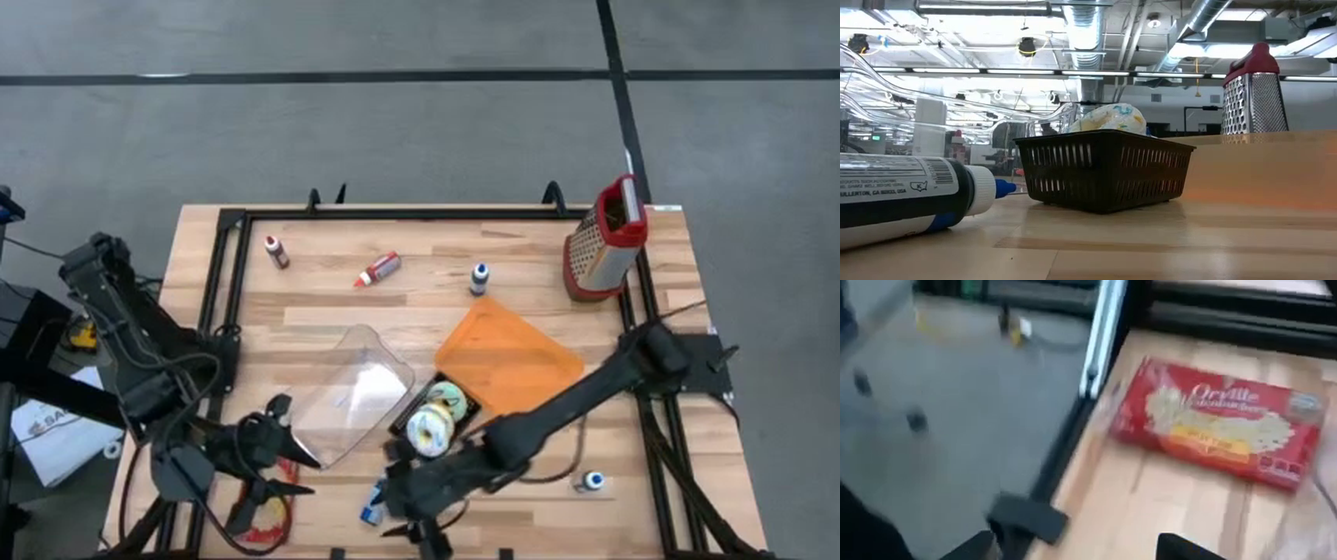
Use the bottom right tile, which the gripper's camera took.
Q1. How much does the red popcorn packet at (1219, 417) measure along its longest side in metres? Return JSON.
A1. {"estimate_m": 0.158}

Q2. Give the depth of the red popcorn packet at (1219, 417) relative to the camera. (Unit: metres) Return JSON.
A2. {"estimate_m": 0.337}

